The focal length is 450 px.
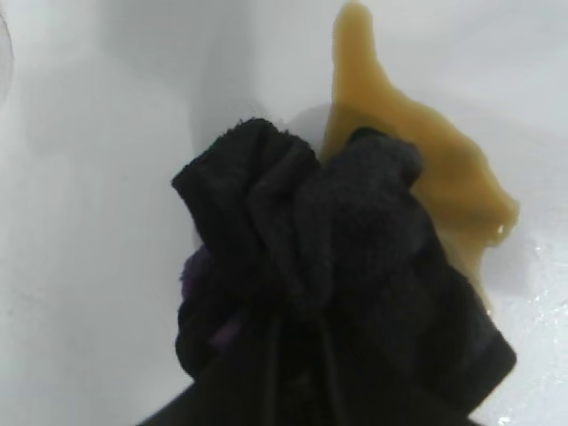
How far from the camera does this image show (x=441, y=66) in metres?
0.14

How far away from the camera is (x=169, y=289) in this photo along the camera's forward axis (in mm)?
163

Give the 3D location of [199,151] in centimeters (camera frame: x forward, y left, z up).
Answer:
(15.7, 3.0, 1.8)

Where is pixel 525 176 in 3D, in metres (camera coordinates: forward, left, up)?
(0.137, -0.071, 0.008)

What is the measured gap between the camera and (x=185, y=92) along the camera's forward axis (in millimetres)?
156

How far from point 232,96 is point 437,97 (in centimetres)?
6.5

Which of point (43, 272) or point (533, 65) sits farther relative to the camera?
point (43, 272)

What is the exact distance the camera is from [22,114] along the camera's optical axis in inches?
6.57

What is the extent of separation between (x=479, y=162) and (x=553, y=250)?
35mm

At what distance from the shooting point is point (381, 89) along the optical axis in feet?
0.46

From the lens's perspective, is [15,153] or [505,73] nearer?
[505,73]

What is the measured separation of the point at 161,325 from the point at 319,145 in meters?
0.09

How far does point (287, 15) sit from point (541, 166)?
0.09 m

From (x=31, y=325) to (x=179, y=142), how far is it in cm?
9.1

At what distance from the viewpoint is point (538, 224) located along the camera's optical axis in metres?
0.14

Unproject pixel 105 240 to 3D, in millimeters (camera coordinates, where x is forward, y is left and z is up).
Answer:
(166, 66, -13)

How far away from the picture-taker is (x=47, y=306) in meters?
0.17

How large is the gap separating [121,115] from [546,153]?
0.453 ft

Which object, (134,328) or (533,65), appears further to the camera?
(134,328)

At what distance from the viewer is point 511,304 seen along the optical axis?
0.14 metres

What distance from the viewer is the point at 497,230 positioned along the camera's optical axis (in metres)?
0.14
